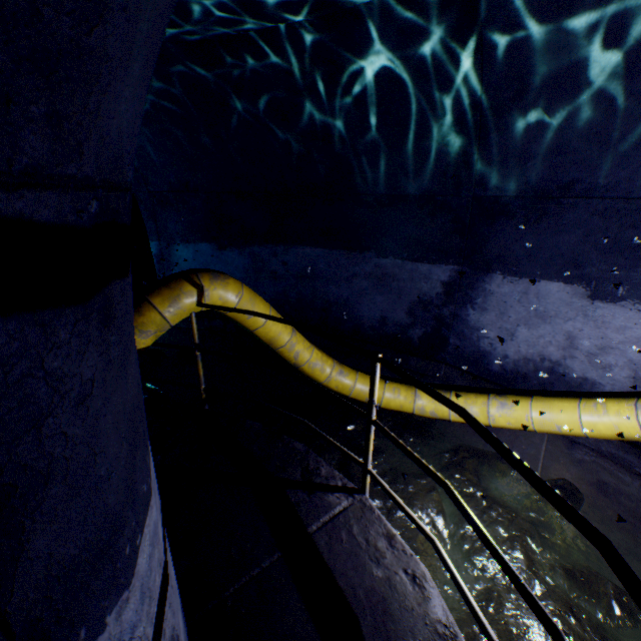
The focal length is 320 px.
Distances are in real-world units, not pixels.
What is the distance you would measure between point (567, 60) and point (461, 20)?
974 mm

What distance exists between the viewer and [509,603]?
247 centimetres

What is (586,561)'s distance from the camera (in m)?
2.93

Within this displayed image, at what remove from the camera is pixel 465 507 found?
165 cm

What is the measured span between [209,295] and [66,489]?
2684mm

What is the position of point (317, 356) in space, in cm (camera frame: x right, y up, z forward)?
(-3, -49, 446)

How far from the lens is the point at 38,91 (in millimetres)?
399

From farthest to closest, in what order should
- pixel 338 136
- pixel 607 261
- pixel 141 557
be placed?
pixel 338 136
pixel 607 261
pixel 141 557

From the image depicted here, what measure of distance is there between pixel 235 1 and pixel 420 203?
119 inches

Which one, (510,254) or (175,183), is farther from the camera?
(175,183)

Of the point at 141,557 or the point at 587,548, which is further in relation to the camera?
the point at 587,548

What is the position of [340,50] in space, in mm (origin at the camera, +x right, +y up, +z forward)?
(211, 2910, 3455)

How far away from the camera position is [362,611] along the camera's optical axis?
6.04 feet

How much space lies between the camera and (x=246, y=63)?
3891 millimetres

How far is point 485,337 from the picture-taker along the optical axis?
4.61 meters

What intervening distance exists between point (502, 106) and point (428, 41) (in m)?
1.01

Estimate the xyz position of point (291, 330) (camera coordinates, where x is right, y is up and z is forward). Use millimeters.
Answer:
(-370, -123, 4152)

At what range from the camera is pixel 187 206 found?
19.9 feet

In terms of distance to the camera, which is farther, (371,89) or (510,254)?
(510,254)

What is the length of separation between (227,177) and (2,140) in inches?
229

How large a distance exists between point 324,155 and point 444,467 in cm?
457

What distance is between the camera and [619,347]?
3.47 meters

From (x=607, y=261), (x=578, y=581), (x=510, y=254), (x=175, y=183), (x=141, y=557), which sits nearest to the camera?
(x=141, y=557)
